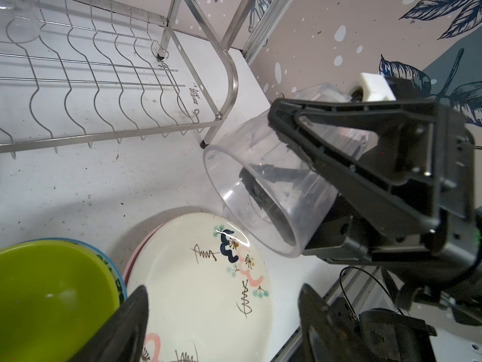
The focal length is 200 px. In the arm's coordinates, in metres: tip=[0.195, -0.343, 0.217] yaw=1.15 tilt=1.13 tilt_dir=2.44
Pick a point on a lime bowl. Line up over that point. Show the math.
Lime bowl: at (26, 304)
Where the gripper would land: (132, 312)
Offset right in the picture ≈ -0.093 m
Offset up in the picture ≈ 0.002 m
Picture right, in the arm's axes = (cos(yaw), sin(yaw)) = (cos(1.15), sin(1.15)) = (0.408, 0.913)
Picture up, in the arm's axes = (-sin(yaw), cos(yaw)) = (-0.913, 0.408)
Move = offset right * picture right + offset up * picture up = -0.093 * (0.408, 0.913) + 0.002 * (-0.913, 0.408) = (-0.040, -0.084) m
New position = tip + move = (0.195, -0.343) + (-0.040, -0.084) = (0.155, -0.427) m
Distance to move = sqrt((-0.040)^2 + (-0.084)^2) = 0.093 m
Lined up before moving (within 0.02 m)? 0.093 >= 0.02, so no
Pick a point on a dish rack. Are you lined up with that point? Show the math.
Dish rack: at (92, 83)
Where the gripper would land: (132, 312)
Offset right in the picture ≈ -0.139 m
Offset up in the picture ≈ 0.313 m
Picture right, in the arm's axes = (cos(yaw), sin(yaw)) = (cos(1.15), sin(1.15)) = (0.408, 0.913)
Picture up, in the arm's axes = (-sin(yaw), cos(yaw)) = (-0.913, 0.408)
Move = offset right * picture right + offset up * picture up = -0.139 * (0.408, 0.913) + 0.313 * (-0.913, 0.408) = (-0.342, 0.001) m
New position = tip + move = (0.195, -0.343) + (-0.342, 0.001) = (-0.147, -0.342) m
Distance to move = sqrt((-0.342)^2 + 0.001^2) = 0.342 m
Lined up (within 0.02 m)? 0.342 >= 0.02, so no
